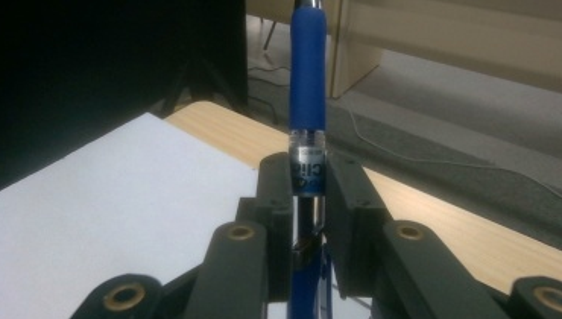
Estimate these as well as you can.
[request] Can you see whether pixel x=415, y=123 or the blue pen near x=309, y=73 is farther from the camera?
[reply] pixel x=415, y=123
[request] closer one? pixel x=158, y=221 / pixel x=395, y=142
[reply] pixel x=158, y=221
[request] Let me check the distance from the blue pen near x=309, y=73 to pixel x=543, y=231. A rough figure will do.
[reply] about 1.5 metres
